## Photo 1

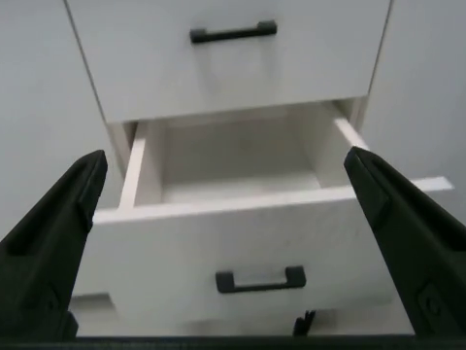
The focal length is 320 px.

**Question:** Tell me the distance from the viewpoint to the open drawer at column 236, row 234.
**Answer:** 33.9 cm.

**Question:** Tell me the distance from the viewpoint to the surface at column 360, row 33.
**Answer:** 39.1 cm.

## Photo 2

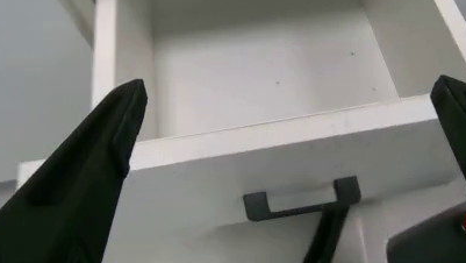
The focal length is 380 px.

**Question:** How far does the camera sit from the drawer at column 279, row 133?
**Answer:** 25.1 cm.

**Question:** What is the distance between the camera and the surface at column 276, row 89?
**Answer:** 46.3 cm.

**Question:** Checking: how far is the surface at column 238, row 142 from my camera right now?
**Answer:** 25.2 cm.

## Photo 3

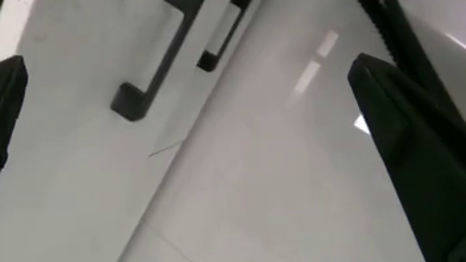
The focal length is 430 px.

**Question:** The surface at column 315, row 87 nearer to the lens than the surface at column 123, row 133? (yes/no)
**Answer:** No.

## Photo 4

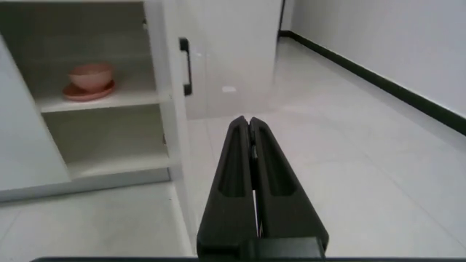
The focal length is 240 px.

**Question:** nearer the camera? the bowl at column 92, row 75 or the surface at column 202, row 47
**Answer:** The bowl at column 92, row 75.

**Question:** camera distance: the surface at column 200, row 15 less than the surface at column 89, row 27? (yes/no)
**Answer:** No.

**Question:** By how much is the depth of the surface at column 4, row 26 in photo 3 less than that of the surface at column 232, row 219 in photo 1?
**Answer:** 13.7 cm.

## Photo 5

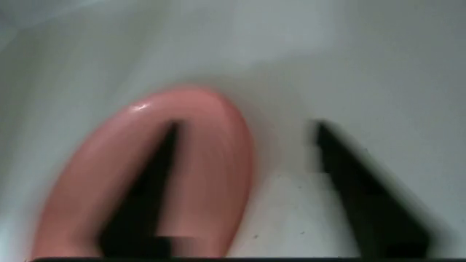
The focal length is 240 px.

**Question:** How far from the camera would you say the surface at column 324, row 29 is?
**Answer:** 21.4 cm.

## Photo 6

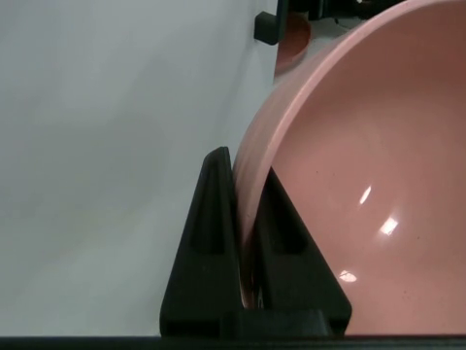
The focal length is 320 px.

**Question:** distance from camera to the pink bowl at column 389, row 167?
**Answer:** 17.1 cm.

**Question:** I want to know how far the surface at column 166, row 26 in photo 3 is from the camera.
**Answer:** 30.7 cm.

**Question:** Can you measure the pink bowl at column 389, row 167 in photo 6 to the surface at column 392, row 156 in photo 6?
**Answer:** 0.5 cm.

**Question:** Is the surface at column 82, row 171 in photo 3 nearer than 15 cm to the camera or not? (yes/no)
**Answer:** No.

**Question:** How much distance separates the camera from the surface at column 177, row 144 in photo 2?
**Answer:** 25.6 cm.

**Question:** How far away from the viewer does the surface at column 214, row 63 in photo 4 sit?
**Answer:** 129.4 cm.

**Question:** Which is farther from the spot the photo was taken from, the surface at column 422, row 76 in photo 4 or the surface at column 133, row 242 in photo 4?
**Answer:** The surface at column 422, row 76 in photo 4.

